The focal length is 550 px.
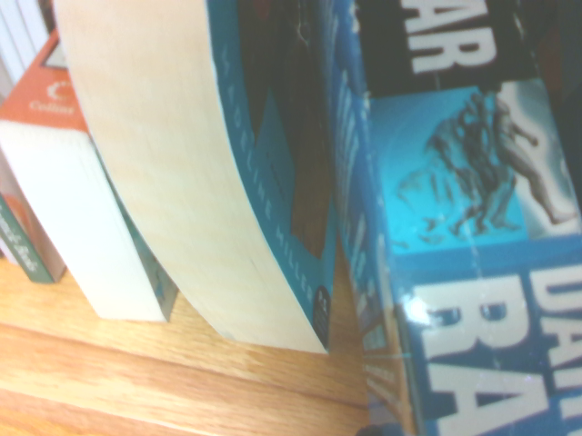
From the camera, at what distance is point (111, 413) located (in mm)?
159

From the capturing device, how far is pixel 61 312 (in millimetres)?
174

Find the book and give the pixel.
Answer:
(473, 273)

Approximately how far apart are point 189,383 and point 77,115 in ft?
0.29

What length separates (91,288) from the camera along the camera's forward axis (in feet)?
0.54

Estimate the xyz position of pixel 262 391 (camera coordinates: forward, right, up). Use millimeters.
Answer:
(170, -9, -55)

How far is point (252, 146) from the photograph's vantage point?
132 millimetres

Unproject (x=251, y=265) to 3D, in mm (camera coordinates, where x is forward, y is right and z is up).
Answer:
(147, -11, -14)

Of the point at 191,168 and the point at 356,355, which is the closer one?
the point at 191,168

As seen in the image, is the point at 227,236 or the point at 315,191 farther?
the point at 315,191

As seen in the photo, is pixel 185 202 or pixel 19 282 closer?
pixel 185 202

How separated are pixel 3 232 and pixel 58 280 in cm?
2.7

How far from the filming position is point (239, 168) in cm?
12.3

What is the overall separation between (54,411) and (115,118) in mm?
97

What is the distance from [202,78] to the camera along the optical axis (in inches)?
4.13

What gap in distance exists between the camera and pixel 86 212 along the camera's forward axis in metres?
0.14

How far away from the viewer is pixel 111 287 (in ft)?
0.53

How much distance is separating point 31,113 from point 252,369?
100 millimetres
